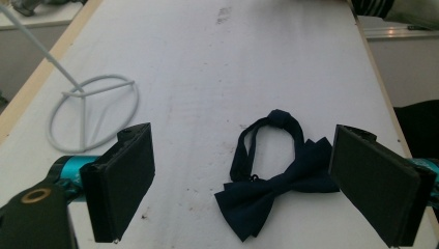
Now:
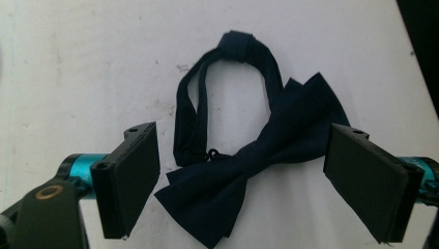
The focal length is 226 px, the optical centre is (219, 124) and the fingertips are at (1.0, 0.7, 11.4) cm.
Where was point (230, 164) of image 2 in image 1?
[265, 183]
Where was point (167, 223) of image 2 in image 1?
[215, 219]
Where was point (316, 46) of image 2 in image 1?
[331, 126]
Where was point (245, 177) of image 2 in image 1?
[274, 194]
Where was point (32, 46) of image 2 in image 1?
[157, 101]
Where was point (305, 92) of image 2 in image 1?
[316, 146]
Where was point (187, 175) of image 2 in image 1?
[236, 186]
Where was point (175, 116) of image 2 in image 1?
[234, 153]
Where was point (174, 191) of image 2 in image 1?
[227, 194]
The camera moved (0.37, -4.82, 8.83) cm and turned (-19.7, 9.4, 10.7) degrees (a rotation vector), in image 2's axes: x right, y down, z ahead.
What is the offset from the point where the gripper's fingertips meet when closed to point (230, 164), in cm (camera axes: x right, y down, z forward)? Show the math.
In image 1: (265, 183)
Lens distortion: small
Corrected for the turn = (265, 183) rotated by (19.7, -9.4, -10.7) degrees = (229, 98)
Shift in y = 98 - 164 = -66 px
Pixels from centre = 98 - 124 = -26 px
Depth = (focal length * move down - pixels from centre * move ahead) / shift = (226 * (-4.82) - (-26) * 8.83) / (-66) = (-1089.32 - (-229.58)) / (-66) = -859.74 / (-66) = 13.0 cm
Right of the camera = (x - centre x) * depth / focal length = (230 - 219) * 13.0 / 226 = 0.6 cm
Down from the camera = (y - centre y) * depth / focal length = (164 - 124) * 13.0 / 226 = 2.3 cm
Offset = (right, down, depth) - fingertips = (0.6, 2.3, 13.0) - (1.0, 0.7, 11.4) = (-0.4, 1.6, 1.6) cm
If I closed now, would that point be between the fingertips? no
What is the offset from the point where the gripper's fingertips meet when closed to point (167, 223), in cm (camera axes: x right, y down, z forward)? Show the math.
In image 1: (215, 219)
Lens distortion: small
Corrected for the turn = (215, 219) rotated by (19.7, -9.4, -10.7) degrees = (189, 140)
Shift in y = 140 - 223 = -83 px
Pixels from centre = 140 - 124 = 16 px
Depth = (focal length * move down - pixels from centre * move ahead) / shift = (226 * (-4.82) - 16 * 8.83) / (-83) = (-1089.32 - 141.28) / (-83) = -1230.6 / (-83) = 14.8 cm
Right of the camera ≈ -3.5 cm
Down from the camera ≈ 6.6 cm
Offset = (right, down, depth) - fingertips = (-3.5, 6.6, 14.8) - (1.0, 0.7, 11.4) = (-4.5, 5.9, 3.4) cm
If I closed now, would that point be between the fingertips? no
